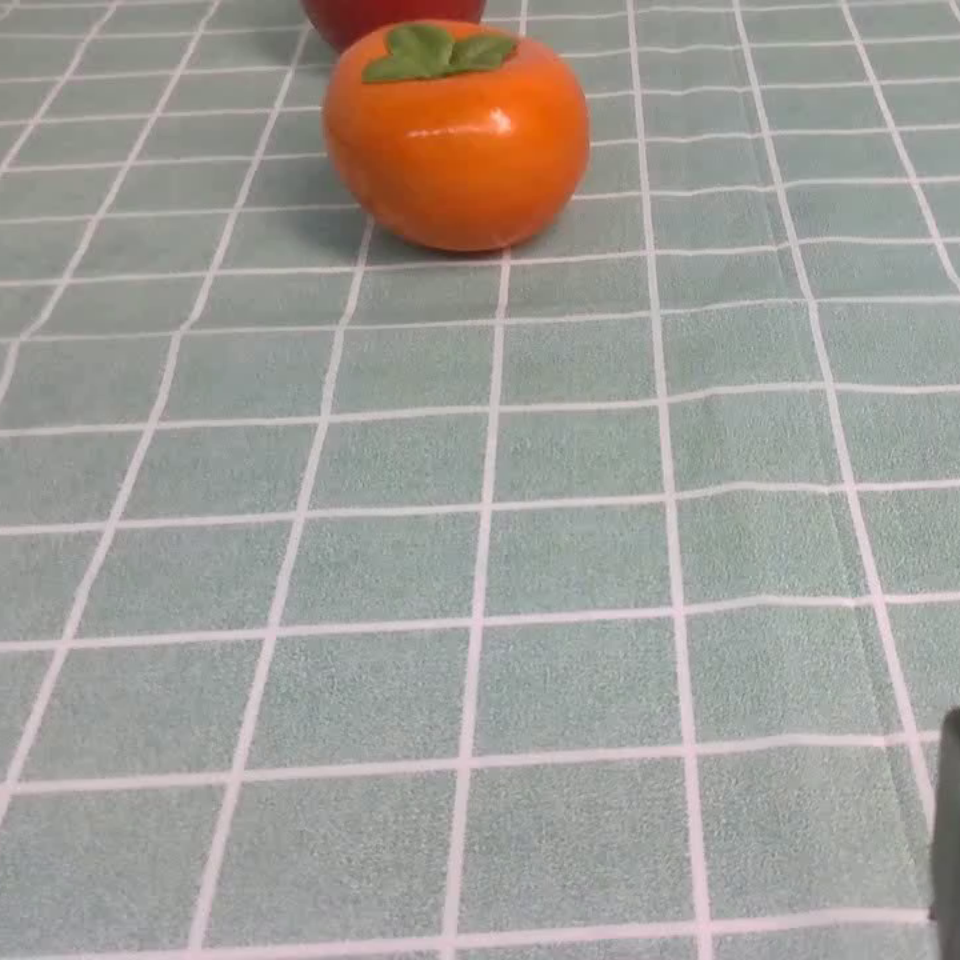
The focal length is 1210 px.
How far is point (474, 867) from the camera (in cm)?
25.1
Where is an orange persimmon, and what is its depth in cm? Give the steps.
Position in the image: (454, 108)
Edge pixels: (324, 100), (584, 171)
Apparent size = sqrt((584 - 324)**2 + (171 - 100)**2) = 270 px
Physical size ~ 8.4 cm
Depth = focal length * physical size / apparent size = 1210 * 8.4 / 270 = 37.6 cm
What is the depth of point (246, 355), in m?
0.384
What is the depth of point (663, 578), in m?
0.308
